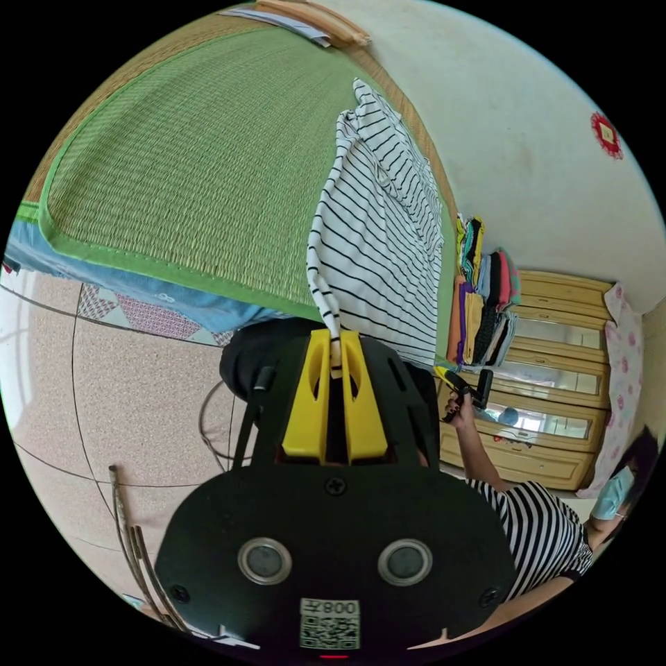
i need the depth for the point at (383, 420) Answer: about 72mm
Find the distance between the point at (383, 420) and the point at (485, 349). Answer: about 1519mm
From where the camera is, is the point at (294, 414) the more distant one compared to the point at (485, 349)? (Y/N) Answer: N
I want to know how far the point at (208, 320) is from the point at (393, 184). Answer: about 477mm
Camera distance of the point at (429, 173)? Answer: about 562mm
